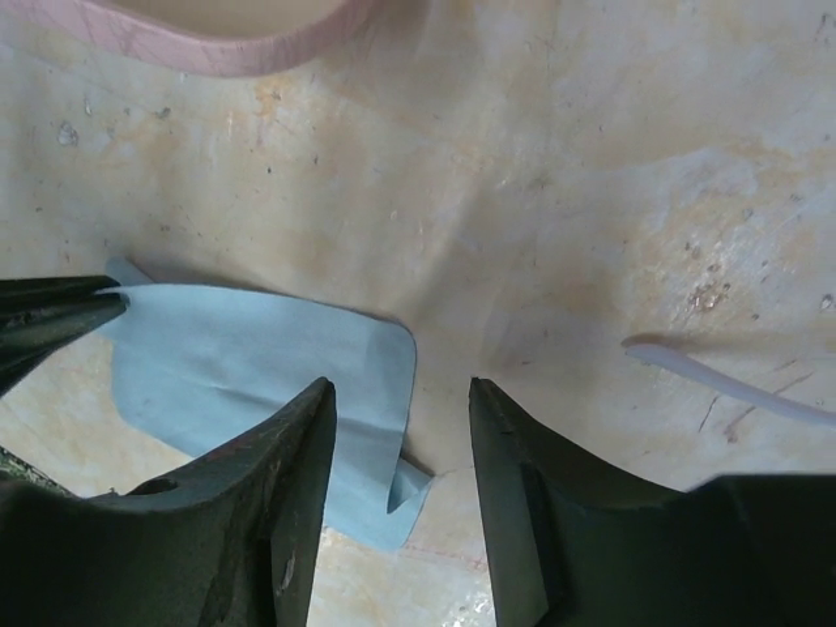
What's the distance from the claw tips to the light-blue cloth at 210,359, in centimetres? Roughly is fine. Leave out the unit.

8

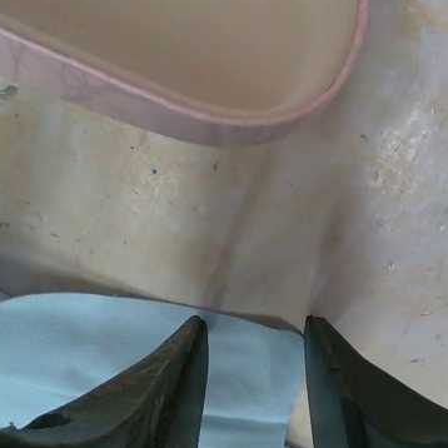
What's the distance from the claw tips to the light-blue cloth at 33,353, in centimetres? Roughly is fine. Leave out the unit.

7

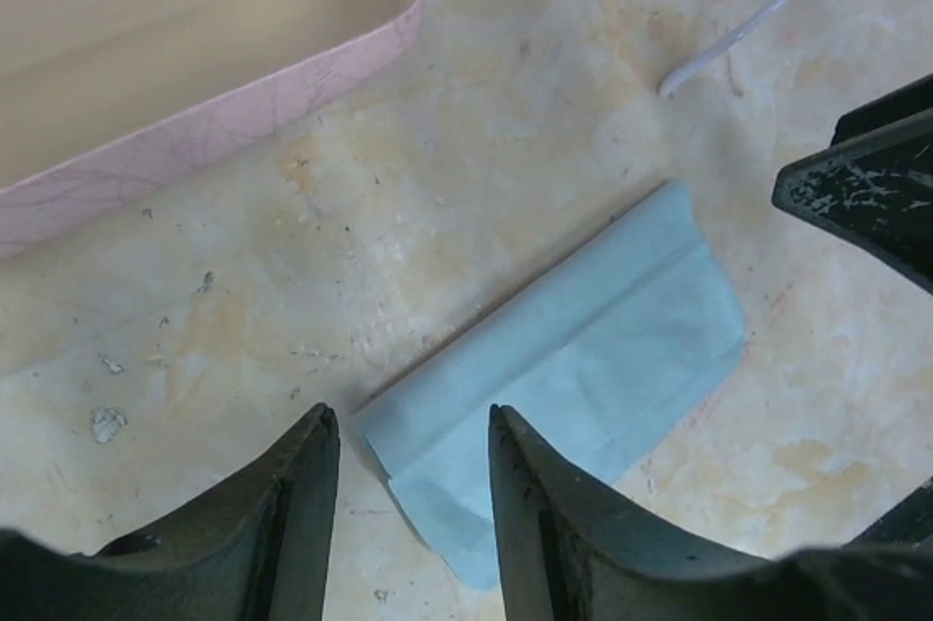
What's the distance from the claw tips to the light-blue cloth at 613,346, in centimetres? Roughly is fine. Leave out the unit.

9

